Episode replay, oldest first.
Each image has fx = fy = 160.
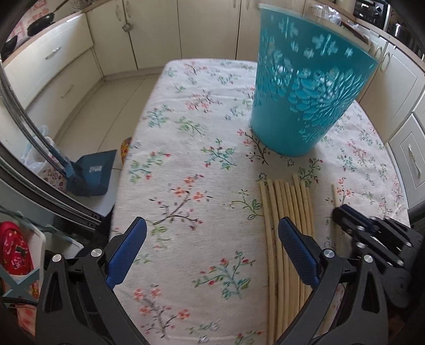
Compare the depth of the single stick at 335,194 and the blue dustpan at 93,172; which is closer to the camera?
the single stick
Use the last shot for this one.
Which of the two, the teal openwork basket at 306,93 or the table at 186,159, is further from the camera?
the table
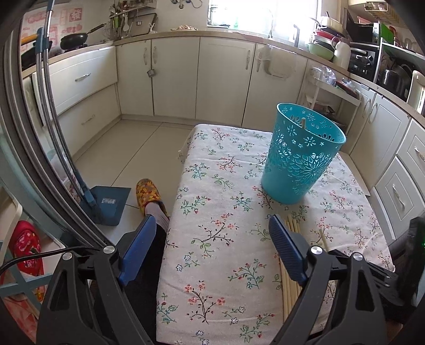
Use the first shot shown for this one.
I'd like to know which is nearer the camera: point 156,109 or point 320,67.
point 320,67
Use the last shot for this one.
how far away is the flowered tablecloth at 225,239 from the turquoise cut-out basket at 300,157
about 16.3 centimeters
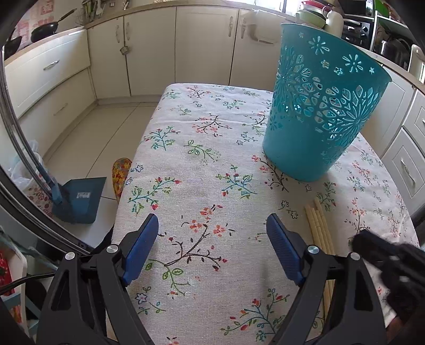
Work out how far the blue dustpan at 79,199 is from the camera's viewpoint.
about 53.2 centimeters
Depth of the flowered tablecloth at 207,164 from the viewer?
about 17.7 centimeters
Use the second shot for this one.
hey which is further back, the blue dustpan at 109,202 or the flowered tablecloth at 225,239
the blue dustpan
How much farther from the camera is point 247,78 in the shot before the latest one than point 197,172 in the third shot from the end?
78.9 centimeters
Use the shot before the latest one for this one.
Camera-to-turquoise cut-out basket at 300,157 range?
about 21.1 centimeters
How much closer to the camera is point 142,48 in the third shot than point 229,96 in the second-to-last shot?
30.7 centimeters
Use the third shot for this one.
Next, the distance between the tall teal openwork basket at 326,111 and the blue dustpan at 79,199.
about 81.1 centimeters
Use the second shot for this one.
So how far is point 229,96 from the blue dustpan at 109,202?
about 102.4 centimeters
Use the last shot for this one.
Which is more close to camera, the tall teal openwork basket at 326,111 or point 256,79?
the tall teal openwork basket at 326,111
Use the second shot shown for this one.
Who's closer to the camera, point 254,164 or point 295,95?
point 254,164
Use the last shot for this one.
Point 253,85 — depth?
about 95.9 centimeters
